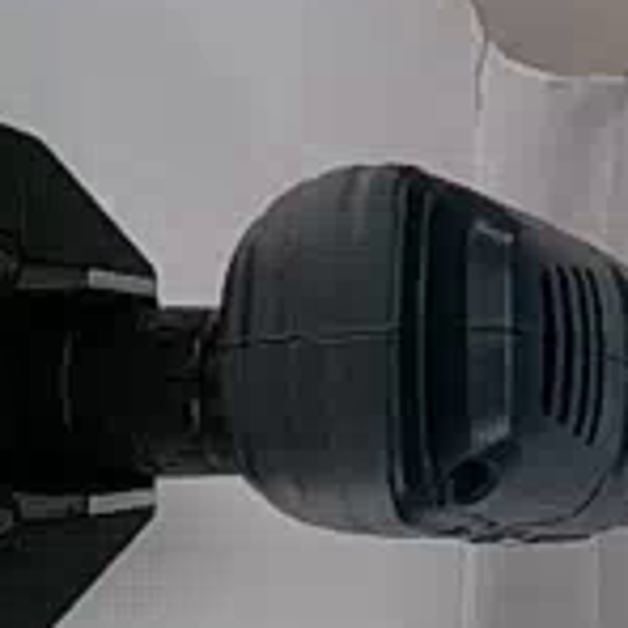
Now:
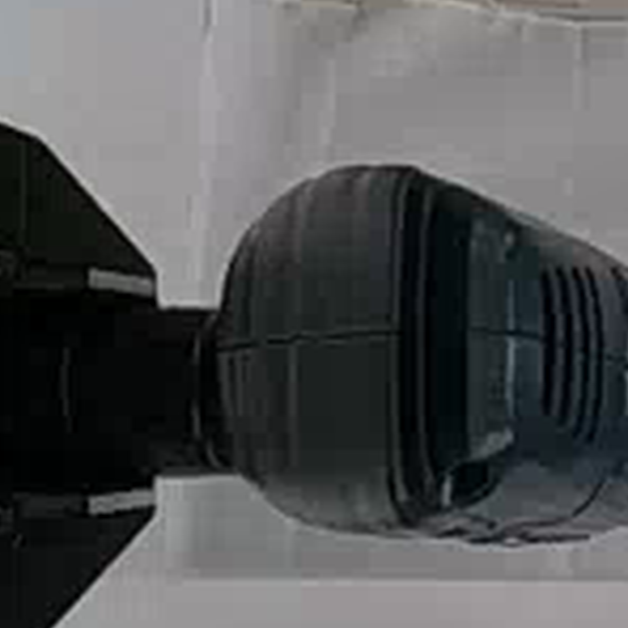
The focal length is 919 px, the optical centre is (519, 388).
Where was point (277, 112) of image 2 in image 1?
[550, 188]
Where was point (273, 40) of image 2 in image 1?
[543, 109]
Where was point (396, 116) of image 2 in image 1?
out of view
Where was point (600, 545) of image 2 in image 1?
out of view
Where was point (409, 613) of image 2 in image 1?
out of view
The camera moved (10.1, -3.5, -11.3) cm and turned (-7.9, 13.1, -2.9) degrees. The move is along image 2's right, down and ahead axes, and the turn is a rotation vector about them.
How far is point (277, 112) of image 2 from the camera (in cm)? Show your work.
In image 1: (550, 188)
Lens distortion: small
Without the rotation = (550, 188) rotated by (7.9, -13.1, 2.9) degrees = (348, 41)
Parallax in x = 348 - 277 = 71 px
Pixels from centre = 348 - 519 = -171 px
Depth = (focal length * move right - pixels from centre * move ahead) / parallax = (919 * 10.1 - (-171) * (-11.3)) / 71 = (9281.9 - 1932.3) / 71 = 7349.6 / 71 = 103.5 cm
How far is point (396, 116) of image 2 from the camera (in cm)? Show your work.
In image 1: out of view, so can't triangulate
Depth by eye: about 104.2 cm
